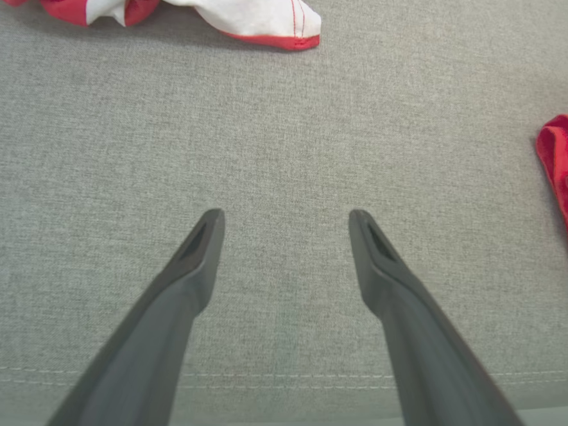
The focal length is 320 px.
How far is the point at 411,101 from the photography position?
20.3 centimetres

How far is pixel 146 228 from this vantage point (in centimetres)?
15.6

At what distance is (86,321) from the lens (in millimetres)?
143

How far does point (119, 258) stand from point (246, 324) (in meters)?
0.07

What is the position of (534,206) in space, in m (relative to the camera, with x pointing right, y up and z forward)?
(0.161, 0.004, 0.200)

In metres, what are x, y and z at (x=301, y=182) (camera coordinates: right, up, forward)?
(0.010, 0.017, 0.176)

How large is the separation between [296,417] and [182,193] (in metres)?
0.12

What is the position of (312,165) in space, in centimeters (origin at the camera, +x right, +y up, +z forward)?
(1.7, 2.7, 18.0)

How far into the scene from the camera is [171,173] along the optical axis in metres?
0.16

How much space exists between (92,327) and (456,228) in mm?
201

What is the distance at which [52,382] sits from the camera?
0.442ft

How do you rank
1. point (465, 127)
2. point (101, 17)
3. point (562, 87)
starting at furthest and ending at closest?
point (562, 87) > point (465, 127) > point (101, 17)

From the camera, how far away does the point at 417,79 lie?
0.688 feet

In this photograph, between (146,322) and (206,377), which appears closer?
(146,322)

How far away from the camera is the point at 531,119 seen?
219 millimetres

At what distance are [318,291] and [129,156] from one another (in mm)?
122

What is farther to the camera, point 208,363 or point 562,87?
point 562,87

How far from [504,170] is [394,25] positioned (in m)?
0.13

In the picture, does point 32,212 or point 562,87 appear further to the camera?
point 562,87

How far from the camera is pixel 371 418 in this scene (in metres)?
0.16

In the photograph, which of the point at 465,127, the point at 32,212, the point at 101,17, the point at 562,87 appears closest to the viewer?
the point at 32,212

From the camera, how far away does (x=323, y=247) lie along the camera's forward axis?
0.560ft

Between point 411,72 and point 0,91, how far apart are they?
0.25 metres
